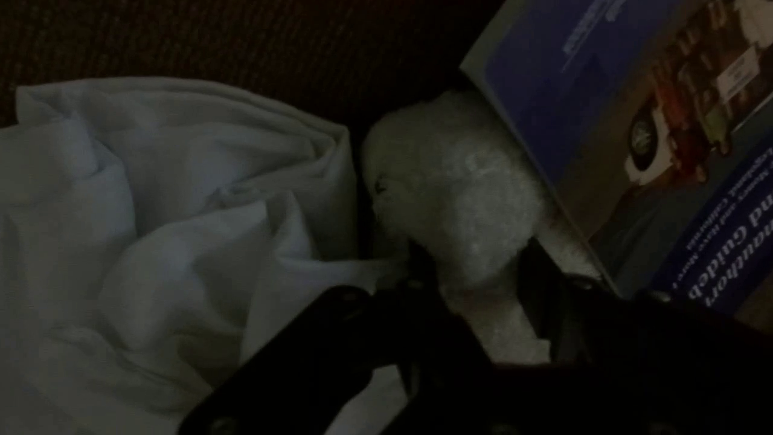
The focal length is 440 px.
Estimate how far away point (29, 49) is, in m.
0.15
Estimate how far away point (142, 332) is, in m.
0.14
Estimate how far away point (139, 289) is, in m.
0.14
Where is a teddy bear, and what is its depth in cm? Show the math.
Location: (465, 180)
Edge pixels: (435, 261), (542, 185)
Size in the image = sqrt((542 - 435)^2 + (261 - 185)^2) = 131 px
Physical size ≈ 4.4 cm
Distance from the camera = focal length * physical size / size in the image = 440 * 4.4 / 131 = 14.8 cm
